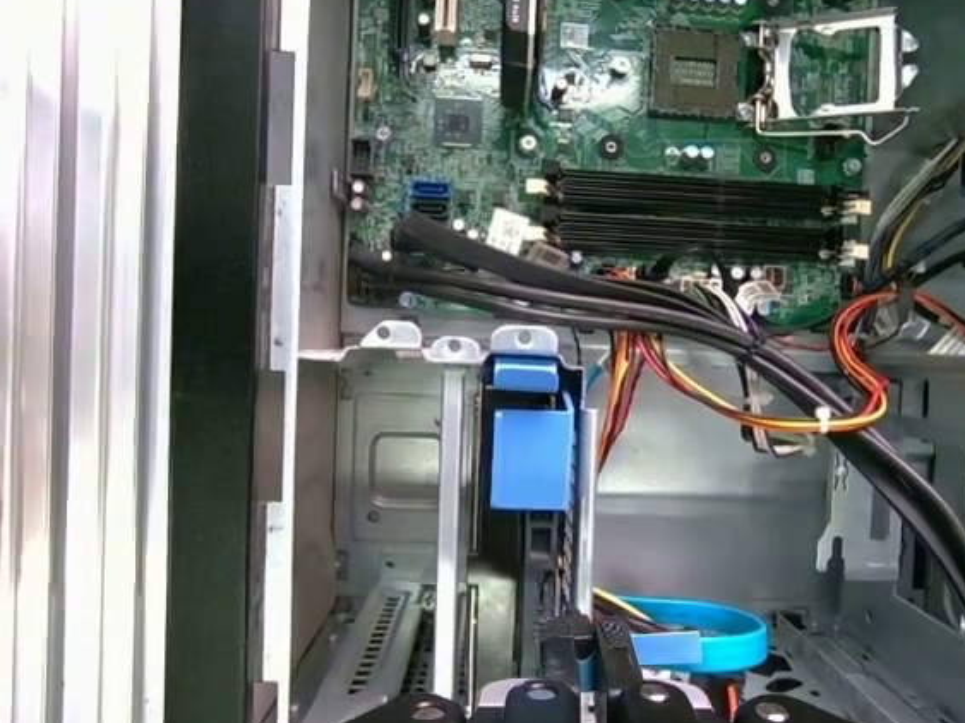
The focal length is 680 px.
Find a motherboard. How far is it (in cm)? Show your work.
Position in the image: (552, 101)
Endpoints: (349, 121), (860, 139)
Apparent span = sqrt((860 - 349)^2 + (139 - 121)^2) = 511 px
Real span: about 24.2 cm
Distance = focal length * real span / apparent span = 680 * 24.2 / 511 = 32.2 cm
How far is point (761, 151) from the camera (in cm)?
32.3
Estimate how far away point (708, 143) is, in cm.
32.1
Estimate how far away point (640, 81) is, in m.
0.318
